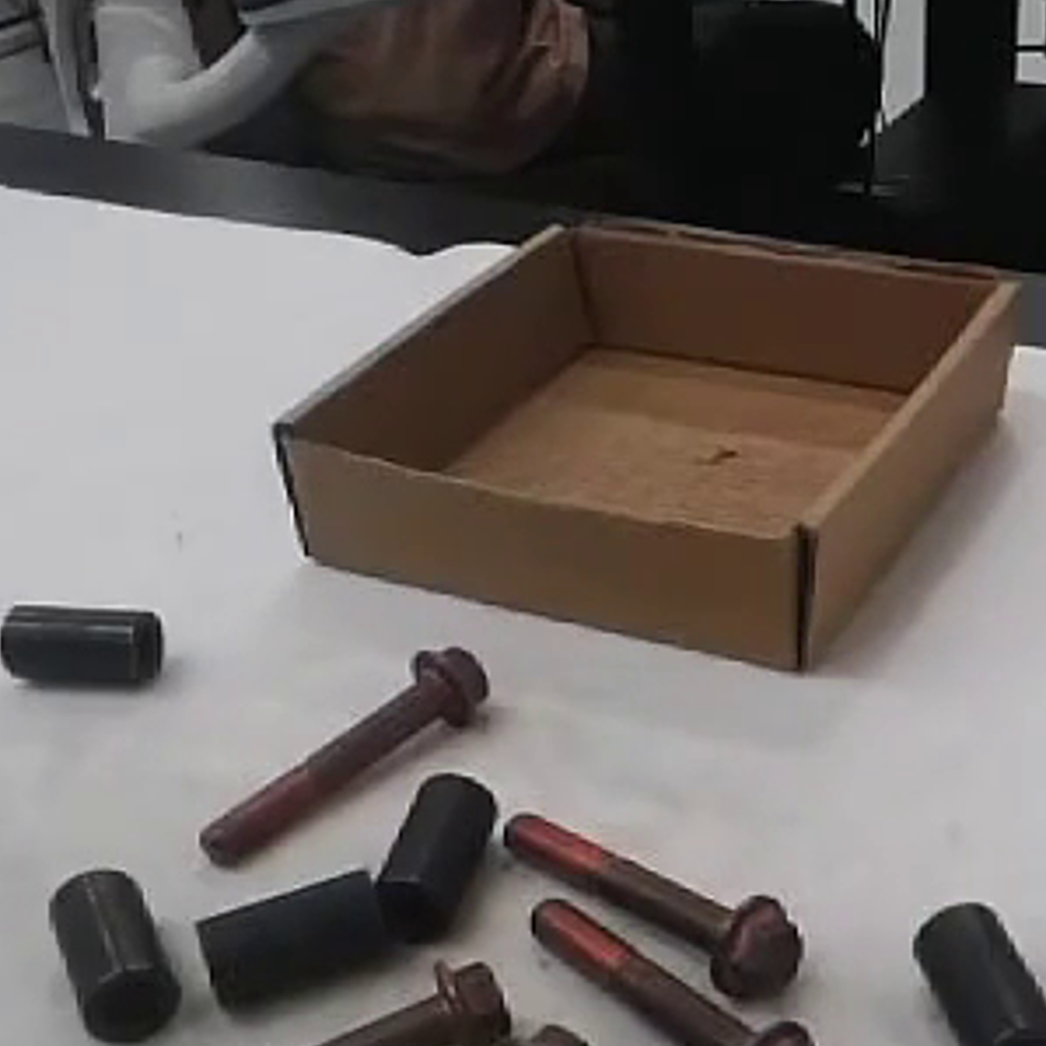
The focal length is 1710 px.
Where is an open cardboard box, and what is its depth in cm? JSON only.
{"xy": [662, 435], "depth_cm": 51.5}
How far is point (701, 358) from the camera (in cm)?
55.3
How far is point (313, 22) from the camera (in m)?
1.423
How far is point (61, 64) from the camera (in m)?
1.612
